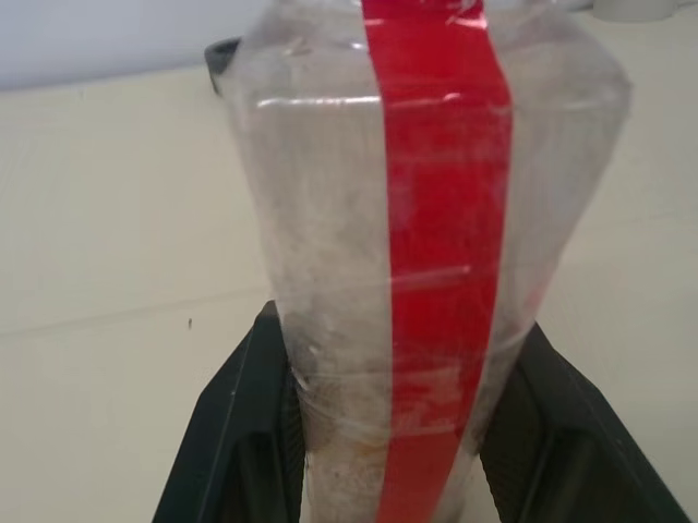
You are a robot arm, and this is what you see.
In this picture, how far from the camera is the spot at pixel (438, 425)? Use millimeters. 63 mm
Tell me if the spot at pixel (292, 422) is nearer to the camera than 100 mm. yes
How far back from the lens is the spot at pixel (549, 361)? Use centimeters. 6.5 cm
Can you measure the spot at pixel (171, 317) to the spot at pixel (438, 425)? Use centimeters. 18.0 cm
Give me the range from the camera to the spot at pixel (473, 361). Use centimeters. 6.0 cm
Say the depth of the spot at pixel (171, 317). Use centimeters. 21.2 cm
